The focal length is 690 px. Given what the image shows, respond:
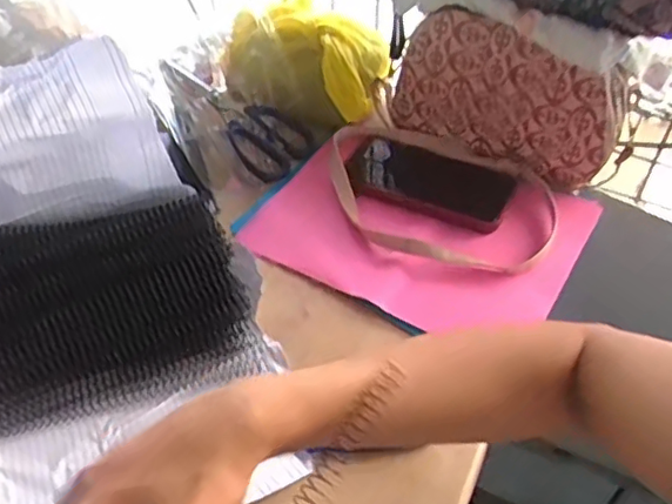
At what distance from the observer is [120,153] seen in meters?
0.583

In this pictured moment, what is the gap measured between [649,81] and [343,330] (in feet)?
1.226

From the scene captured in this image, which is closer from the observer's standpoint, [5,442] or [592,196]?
[5,442]

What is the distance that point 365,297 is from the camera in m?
0.629

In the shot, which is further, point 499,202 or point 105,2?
point 105,2

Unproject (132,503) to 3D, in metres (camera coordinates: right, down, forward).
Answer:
(-0.090, 0.111, 0.306)

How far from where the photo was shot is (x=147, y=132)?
0.581m

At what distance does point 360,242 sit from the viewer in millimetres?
645

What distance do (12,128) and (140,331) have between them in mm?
187

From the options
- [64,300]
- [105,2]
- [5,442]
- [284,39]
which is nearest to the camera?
[5,442]

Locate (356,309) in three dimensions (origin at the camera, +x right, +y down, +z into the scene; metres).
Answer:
(0.018, 0.049, 0.593)

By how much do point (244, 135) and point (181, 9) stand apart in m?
0.260

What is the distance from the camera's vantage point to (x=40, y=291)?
0.584 m

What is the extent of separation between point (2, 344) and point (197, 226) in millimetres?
184

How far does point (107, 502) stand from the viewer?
1.010 feet

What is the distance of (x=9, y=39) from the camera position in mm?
990

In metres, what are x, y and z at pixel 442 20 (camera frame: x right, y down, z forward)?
(0.098, -0.213, 0.638)

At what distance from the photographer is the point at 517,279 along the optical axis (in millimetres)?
630

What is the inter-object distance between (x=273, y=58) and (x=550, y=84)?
27.8 centimetres

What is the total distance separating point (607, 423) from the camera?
36.9 cm

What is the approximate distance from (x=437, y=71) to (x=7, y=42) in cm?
66.0

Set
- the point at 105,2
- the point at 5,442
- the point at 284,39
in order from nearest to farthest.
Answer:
1. the point at 5,442
2. the point at 284,39
3. the point at 105,2

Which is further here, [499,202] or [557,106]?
[499,202]
